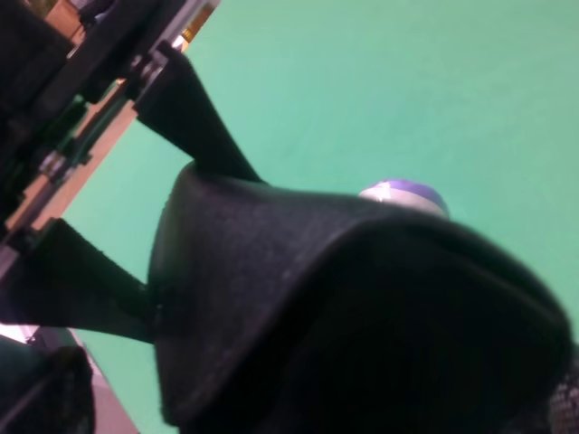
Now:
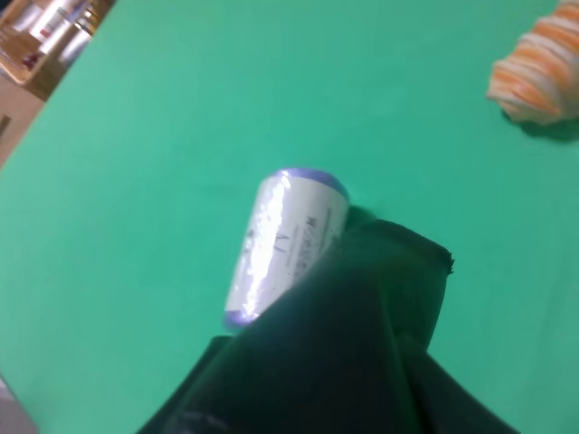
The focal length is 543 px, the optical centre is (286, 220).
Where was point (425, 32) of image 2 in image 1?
[540, 48]
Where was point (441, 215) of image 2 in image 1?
[549, 239]
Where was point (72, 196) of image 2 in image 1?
[169, 192]
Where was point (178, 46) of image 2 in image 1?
[278, 53]
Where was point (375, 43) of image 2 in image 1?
[484, 57]
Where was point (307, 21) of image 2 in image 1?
[411, 32]
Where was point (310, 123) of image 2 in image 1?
[410, 135]
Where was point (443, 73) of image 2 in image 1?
[558, 91]
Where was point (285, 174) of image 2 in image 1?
[385, 185]
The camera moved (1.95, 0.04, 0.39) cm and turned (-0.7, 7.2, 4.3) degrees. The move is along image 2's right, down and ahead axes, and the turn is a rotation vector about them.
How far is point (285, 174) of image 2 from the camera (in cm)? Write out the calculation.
In image 1: (385, 185)
Lens distortion: small
With the camera's turn undone = (385, 185) rotated by (0.7, -7.2, -4.3) degrees = (313, 174)
Shift in x = 313 - 285 = 28 px
Pixels from centre = 313 - 286 = 27 px
Depth = (focal length * move right - pixels from centre * move ahead) / shift = (543 * 1.95 - 27 * 0.39) / 28 = (1058.85 - 10.53) / 28 = 1048.32 / 28 = 37.4 cm
